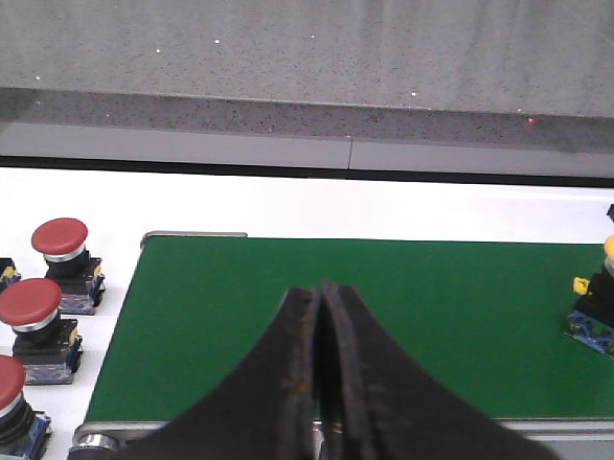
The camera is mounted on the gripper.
- depth to pixel x=399, y=260: 39.0 centimetres
- range to pixel x=114, y=282: 45.3 centimetres
- range pixel x=346, y=97 to pixel x=435, y=198: 14.9 centimetres
- pixel x=549, y=235 camera distance: 53.2 centimetres
- depth reading for pixel x=346, y=97: 53.9 centimetres
- dist pixel x=479, y=232 to pixel x=114, y=282: 35.5 centimetres
- direct distance pixel x=549, y=235–pixel x=399, y=260: 23.0 centimetres
